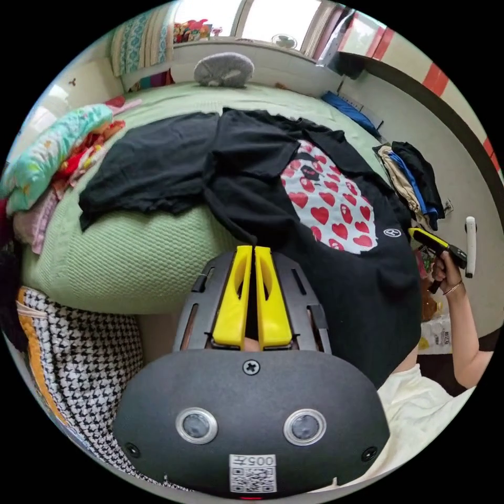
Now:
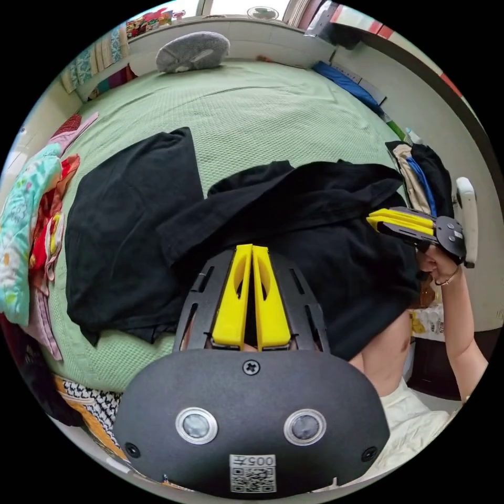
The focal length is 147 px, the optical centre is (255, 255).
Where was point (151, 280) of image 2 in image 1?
[170, 171]
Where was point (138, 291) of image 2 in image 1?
[156, 177]
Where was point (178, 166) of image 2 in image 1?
[209, 127]
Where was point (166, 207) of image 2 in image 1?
[196, 141]
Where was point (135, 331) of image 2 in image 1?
[135, 204]
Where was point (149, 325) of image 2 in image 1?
[152, 199]
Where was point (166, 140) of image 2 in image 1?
[202, 115]
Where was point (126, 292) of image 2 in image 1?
[146, 177]
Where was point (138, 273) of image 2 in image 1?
[163, 167]
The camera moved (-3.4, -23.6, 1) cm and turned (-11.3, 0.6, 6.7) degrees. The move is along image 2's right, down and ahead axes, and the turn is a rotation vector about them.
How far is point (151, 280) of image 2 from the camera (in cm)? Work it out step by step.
Match in image 1: (170, 171)
Lens distortion: too large to triangulate
Depth by eye: about 19.7 cm
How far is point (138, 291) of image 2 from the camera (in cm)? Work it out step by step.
Match in image 1: (156, 177)
Lens distortion: too large to triangulate
Depth by eye: about 18.9 cm
